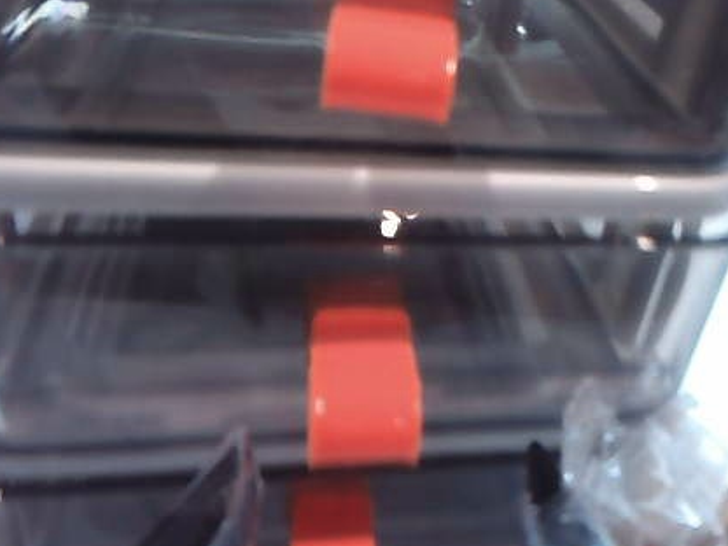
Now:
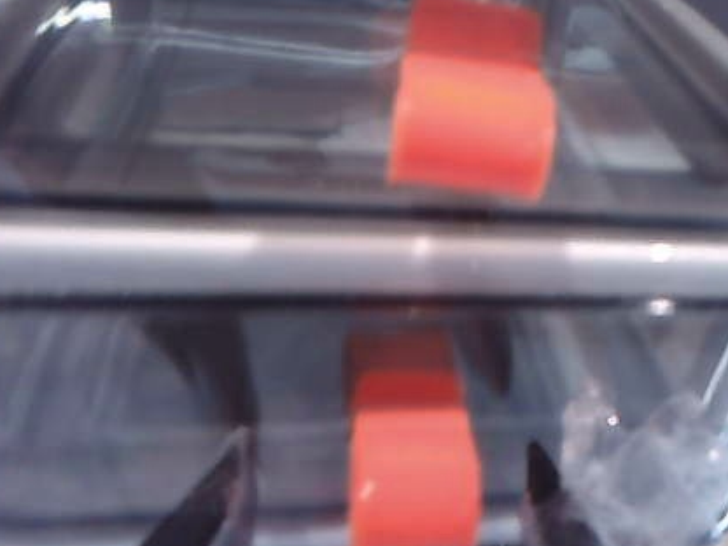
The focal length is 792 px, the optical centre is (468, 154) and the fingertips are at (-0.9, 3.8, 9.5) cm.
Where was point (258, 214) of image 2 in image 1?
[220, 147]
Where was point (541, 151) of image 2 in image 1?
[444, 76]
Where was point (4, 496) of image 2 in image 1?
[0, 422]
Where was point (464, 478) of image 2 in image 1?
[407, 392]
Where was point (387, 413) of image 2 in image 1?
[341, 338]
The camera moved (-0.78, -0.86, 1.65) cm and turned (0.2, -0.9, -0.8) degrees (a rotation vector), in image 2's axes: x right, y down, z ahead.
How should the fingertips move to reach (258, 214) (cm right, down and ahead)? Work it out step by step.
Same point in image 1: (220, 147)
Lens distortion: small
With the camera's turn undone = (220, 147) rotated by (-0.2, 0.9, 0.8) degrees = (234, 146)
Shift in y = 146 - 214 = -68 px
Pixels from centre = 146 - 154 = -8 px
Depth = (focal length * move down - pixels from centre * move ahead) / shift = (792 * (-0.86) - (-8) * 1.65) / (-68) = (-681.12 - (-13.2)) / (-68) = -667.92 / (-68) = 9.8 cm
Right of the camera = (x - centre x) * depth / focal length = (258 - 468) * 9.8 / 792 = -2.6 cm
Down from the camera = (y - centre y) * depth / focal length = (214 - 154) * 9.8 / 792 = 0.7 cm
Offset = (right, down, depth) - fingertips = (-2.6, 0.7, 9.8) - (-0.9, 3.8, 9.5) = (-1.7, -3.1, 0.3) cm
If I closed now, would that point be between the fingertips? no
